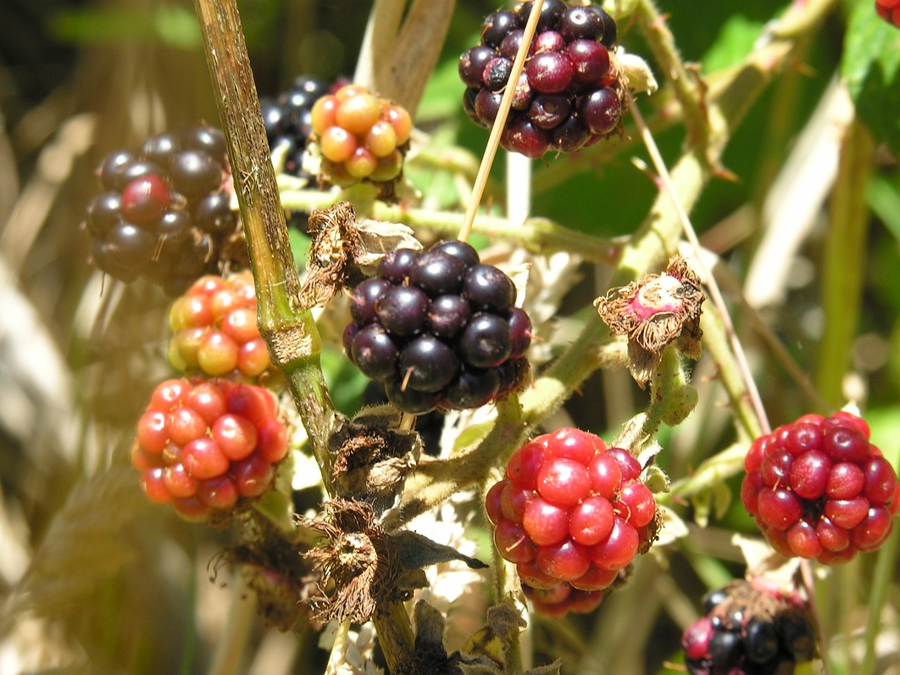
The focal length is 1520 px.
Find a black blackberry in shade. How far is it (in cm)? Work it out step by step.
Position in the image: (438, 329)
Opposite edges: (352, 303), (523, 353)
Apparent span = sqrt((523 - 352)^2 + (353 - 303)^2) = 178 px
Actual span: about 1.7 cm
Depth = focal length * actual span / apparent span = 1520 * 1.7 / 178 = 14.5 cm
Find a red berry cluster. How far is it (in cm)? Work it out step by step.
Position in the image: (571, 512)
Opposite edges: (486, 510), (653, 512)
Apparent span = sqrt((653 - 486)^2 + (512 - 510)^2) = 167 px
Actual span: about 1.6 cm
Depth = focal length * actual span / apparent span = 1520 * 1.6 / 167 = 14.6 cm
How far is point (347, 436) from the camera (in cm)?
14.8
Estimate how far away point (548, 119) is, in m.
0.160
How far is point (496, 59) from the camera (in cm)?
16.3
